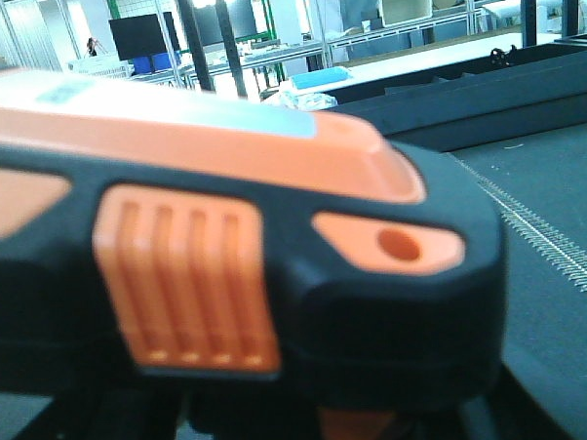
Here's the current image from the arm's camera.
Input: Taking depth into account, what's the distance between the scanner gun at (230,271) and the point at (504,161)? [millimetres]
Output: Approximately 589 mm.
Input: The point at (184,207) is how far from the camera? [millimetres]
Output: Approximately 62 mm.
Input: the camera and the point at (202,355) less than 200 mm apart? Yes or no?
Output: Yes.
